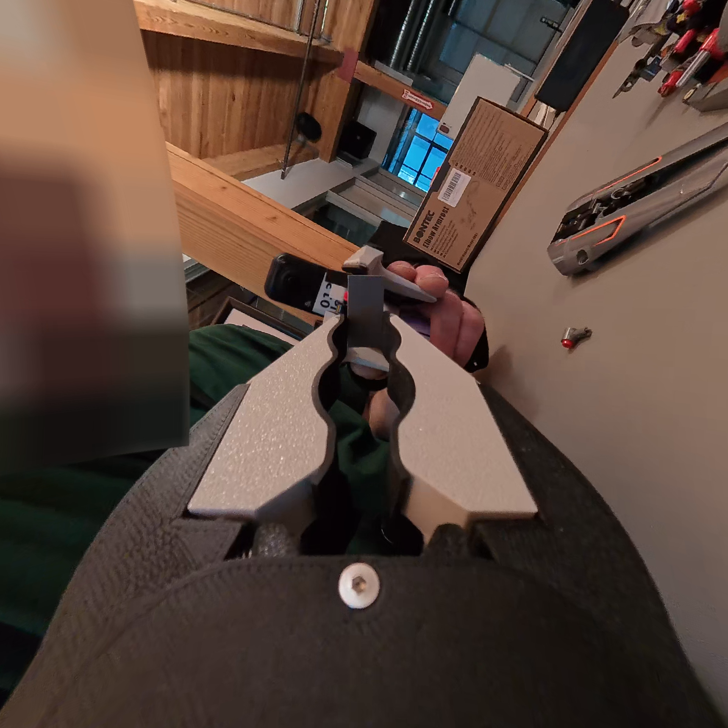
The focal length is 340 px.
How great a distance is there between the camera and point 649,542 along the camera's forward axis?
0.334ft

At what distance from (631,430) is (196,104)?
4.243 metres

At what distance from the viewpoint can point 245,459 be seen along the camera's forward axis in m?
0.073

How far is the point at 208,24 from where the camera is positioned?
2416 millimetres

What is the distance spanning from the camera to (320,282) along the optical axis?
0.314 meters

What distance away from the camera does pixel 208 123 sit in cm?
337.9

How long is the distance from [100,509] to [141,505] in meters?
0.275

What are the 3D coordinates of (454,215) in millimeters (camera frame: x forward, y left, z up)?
(674, -184, 302)

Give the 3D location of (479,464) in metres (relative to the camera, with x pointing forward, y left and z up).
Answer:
(0.073, -0.024, -0.021)

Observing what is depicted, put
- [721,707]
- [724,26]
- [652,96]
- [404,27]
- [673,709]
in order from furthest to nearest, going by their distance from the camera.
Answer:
[404,27], [652,96], [724,26], [721,707], [673,709]

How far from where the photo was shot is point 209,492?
67 millimetres

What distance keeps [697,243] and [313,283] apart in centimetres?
25.5

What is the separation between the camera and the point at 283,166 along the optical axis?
407.7 cm

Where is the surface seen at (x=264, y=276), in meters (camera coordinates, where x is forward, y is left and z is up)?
(0.816, 0.240, 0.215)

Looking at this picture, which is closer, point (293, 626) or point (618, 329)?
point (293, 626)

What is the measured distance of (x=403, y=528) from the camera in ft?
1.022

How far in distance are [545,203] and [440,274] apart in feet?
0.948

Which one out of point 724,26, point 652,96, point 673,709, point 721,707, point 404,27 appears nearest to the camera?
point 673,709

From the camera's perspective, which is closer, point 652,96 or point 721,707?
point 721,707

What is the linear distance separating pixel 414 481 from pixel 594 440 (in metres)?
0.111

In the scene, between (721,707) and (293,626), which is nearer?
(293,626)

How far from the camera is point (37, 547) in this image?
24.8 centimetres

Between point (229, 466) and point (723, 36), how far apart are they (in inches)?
8.67
